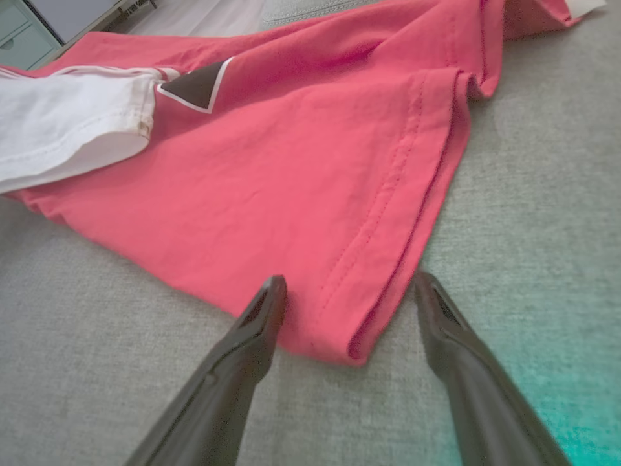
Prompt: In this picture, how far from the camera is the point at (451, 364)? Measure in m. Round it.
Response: 0.07 metres

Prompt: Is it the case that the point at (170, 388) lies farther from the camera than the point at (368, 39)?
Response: no

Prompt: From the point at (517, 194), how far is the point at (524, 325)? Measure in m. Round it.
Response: 0.04 metres

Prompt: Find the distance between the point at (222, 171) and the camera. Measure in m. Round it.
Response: 0.16 metres

